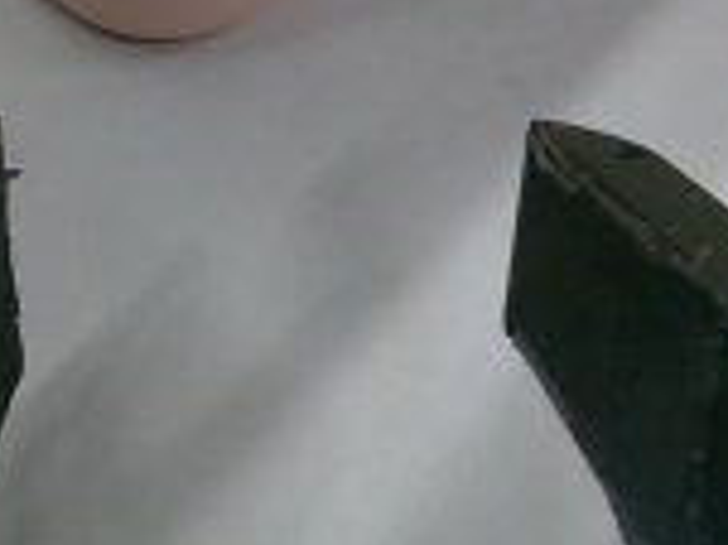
How far off is point (619, 209) from whoever took this picture? Tell me briefly.
I'd say 9.2 cm.
Identify the one closer to the camera: point (426, 50) or point (426, 344). Tell me briefly.
Point (426, 344) is closest.
What depth would a depth sensor at the camera report for point (677, 142)? Tell me briefly.
About 16.0 cm from the camera.
please estimate depth for point (489, 36)
Tell me briefly.
Estimated at 16.4 cm.
Which one's nearer, point (320, 412) or point (523, 243)? Tell me briefly.
Going with point (523, 243).
